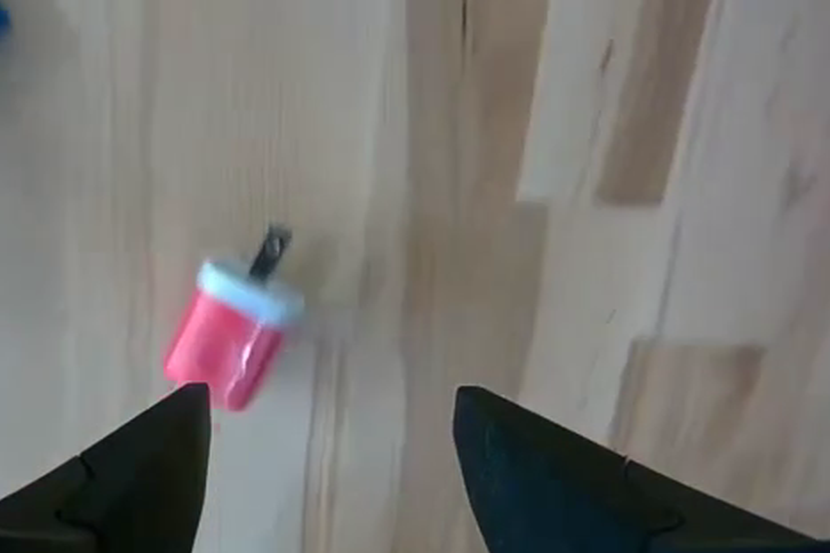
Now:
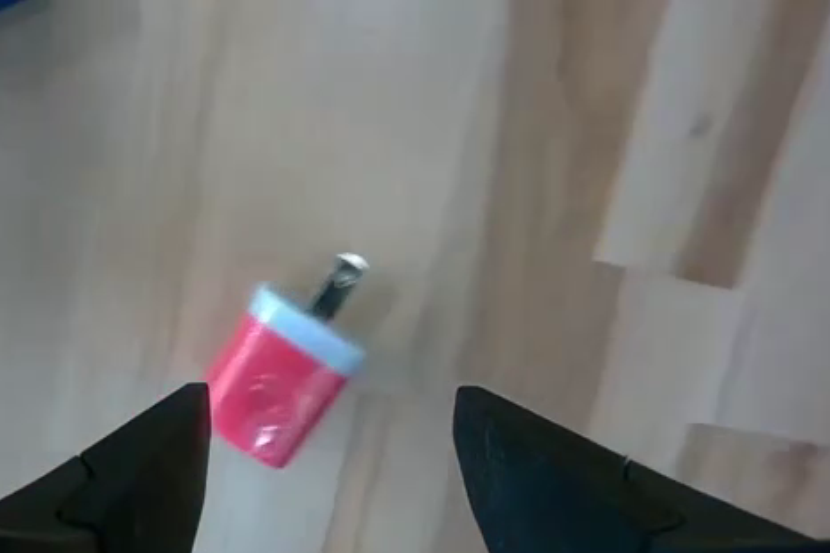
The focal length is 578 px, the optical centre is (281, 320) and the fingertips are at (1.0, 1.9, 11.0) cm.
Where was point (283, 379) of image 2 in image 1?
[231, 338]
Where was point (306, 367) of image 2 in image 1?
[249, 326]
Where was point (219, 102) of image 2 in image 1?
[154, 101]
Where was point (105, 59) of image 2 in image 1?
[57, 80]
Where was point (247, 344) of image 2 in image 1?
[198, 312]
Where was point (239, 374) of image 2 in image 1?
[193, 339]
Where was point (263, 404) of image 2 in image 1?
[217, 361]
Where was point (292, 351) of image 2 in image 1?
[235, 314]
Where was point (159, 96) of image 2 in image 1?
[104, 105]
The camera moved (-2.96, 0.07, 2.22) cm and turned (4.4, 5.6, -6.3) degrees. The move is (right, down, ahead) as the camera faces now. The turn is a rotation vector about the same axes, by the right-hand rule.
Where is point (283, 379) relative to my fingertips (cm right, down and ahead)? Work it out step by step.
In image 1: (231, 338)
Lens distortion: small
With the camera's turn undone = (231, 338) rotated by (-4.4, -5.6, 6.3) degrees = (169, 374)
Parallax in x = 169 - 283 = -114 px
Pixels from centre = 169 - 281 = -112 px
Depth = (focal length · move right - pixels from centre · move ahead) / parallax = (578 · (-2.96) - (-112) · 2.22) / (-114) = (-1710.88 - (-248.64)) / (-114) = -1462.24 / (-114) = 12.8 cm
Right of the camera = (x - centre x) · depth / focal length = (283 - 281) · 12.8 / 578 = 0.0 cm
Down from the camera = (y - centre y) · depth / focal length = (379 - 320) · 12.8 / 578 = 1.3 cm
From the fingertips = (right, down, depth) - fingertips = (0.0, 1.3, 12.8) - (1.0, 1.9, 11.0) = (-1.0, -0.6, 1.8) cm
Would the fingertips close on that exact spot? no
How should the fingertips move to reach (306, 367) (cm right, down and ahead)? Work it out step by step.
In image 1: (249, 326)
Lens distortion: small
With the camera's turn undone = (249, 326) rotated by (-4.4, -5.6, 6.3) degrees = (189, 364)
Parallax in x = 189 - 306 = -117 px
Pixels from centre = 189 - 281 = -92 px
Depth = (focal length · move right - pixels from centre · move ahead) / parallax = (578 · (-2.96) - (-92) · 2.22) / (-117) = (-1710.88 - (-204.24)) / (-117) = -1506.64 / (-117) = 12.9 cm
Right of the camera = (x - centre x) · depth / focal length = (306 - 281) · 12.9 / 578 = 0.6 cm
Down from the camera = (y - centre y) · depth / focal length = (367 - 320) · 12.9 / 578 = 1.0 cm
From the fingertips = (right, down, depth) - fingertips = (0.6, 1.0, 12.9) - (1.0, 1.9, 11.0) = (-0.4, -0.9, 1.9) cm
Would the fingertips close on that exact spot? no
